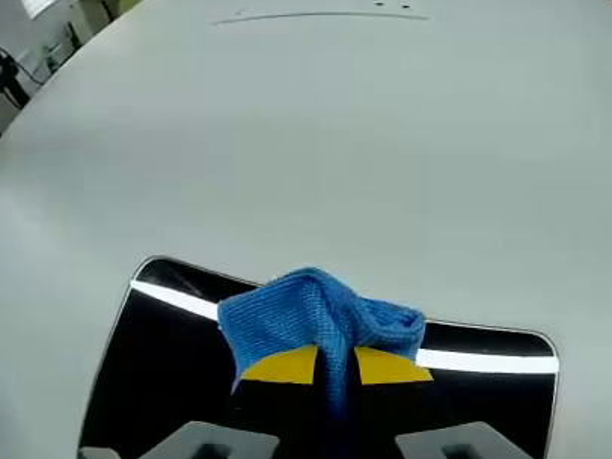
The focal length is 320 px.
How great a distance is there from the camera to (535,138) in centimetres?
18.5

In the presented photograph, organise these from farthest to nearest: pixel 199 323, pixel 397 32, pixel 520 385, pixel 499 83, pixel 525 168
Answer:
pixel 397 32
pixel 499 83
pixel 525 168
pixel 199 323
pixel 520 385

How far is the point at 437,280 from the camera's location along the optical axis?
0.491ft

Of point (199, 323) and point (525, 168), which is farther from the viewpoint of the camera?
point (525, 168)

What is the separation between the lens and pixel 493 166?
178 millimetres

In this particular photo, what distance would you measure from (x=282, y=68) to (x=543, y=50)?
0.997ft

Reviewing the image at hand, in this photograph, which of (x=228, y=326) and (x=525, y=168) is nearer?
(x=228, y=326)

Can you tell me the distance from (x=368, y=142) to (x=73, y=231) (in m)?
0.244

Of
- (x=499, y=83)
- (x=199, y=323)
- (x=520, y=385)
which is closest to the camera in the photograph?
(x=520, y=385)

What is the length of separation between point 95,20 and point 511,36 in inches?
183.12

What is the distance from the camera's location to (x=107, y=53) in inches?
17.11

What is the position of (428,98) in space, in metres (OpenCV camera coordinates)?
(0.096, -0.101, 0.220)

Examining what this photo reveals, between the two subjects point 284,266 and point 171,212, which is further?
point 171,212

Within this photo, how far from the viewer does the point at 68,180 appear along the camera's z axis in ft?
0.816

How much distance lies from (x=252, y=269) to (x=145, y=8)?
799mm

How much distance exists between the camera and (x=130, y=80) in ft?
1.090

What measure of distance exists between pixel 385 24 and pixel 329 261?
29.5 cm

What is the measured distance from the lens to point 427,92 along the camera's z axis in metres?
0.225

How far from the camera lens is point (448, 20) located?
0.295 m

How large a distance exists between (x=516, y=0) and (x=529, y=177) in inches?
16.56

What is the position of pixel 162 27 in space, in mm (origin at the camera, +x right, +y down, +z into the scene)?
(-258, -345, 431)

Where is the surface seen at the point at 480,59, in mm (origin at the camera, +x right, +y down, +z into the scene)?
(170, -164, 244)

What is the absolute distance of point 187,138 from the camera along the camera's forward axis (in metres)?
0.241
